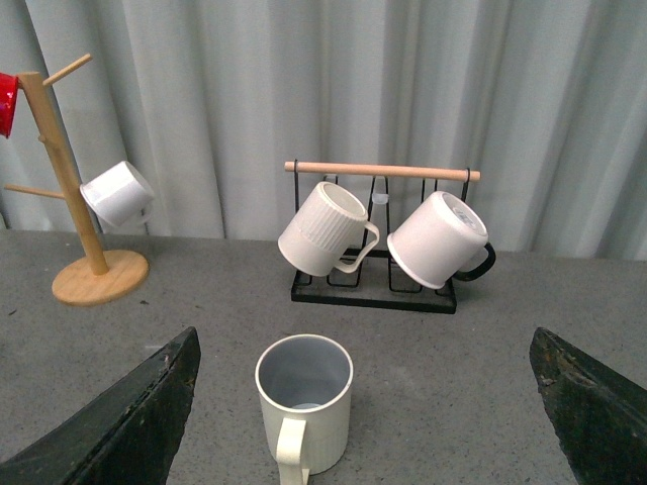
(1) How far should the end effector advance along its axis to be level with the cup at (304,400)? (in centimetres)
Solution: 20.3
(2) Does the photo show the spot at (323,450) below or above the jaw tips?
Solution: below
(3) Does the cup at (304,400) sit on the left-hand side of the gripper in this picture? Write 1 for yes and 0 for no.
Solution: 1
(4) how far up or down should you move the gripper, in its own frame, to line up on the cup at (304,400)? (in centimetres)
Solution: 27.4 down
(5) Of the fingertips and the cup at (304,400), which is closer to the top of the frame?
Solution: the fingertips
